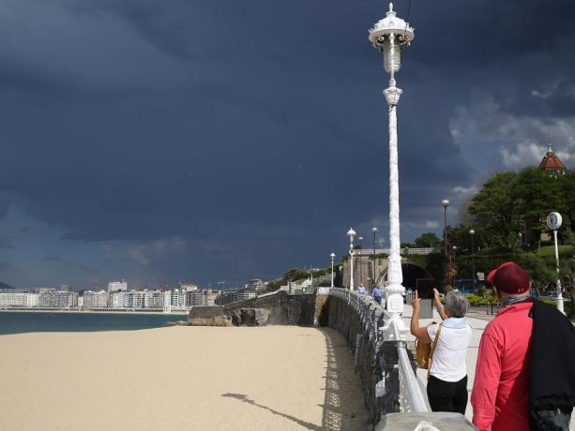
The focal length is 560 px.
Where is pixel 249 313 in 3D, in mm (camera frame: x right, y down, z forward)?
(-3562, 9083, 52178)

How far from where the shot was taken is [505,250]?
227 feet

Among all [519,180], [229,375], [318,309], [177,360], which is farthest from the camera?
[519,180]

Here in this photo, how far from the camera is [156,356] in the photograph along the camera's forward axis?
2272 centimetres

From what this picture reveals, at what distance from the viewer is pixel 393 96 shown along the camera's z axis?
13.0 metres

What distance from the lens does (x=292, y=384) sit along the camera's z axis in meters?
15.4

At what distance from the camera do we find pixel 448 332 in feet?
17.5

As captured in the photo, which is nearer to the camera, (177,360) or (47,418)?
(47,418)

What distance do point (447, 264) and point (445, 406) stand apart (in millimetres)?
42246

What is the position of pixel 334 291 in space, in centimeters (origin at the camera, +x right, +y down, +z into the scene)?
(313, 511, 3766)

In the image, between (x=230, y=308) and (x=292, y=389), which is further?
(x=230, y=308)

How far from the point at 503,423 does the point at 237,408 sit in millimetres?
10062

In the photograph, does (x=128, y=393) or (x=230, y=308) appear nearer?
(x=128, y=393)

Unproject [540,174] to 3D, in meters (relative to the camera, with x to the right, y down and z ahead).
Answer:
(34.02, -5.47, 75.77)

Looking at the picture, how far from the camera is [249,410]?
1246cm

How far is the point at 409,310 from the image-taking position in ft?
103

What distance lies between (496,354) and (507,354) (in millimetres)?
64

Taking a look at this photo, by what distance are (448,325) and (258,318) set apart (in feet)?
154

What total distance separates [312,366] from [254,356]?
3917 mm

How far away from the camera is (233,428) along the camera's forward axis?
1107 cm

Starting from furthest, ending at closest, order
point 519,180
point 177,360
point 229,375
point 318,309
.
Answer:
point 519,180 > point 318,309 > point 177,360 > point 229,375

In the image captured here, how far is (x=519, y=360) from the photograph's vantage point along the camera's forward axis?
3.36 m

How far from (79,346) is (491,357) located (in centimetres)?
2787
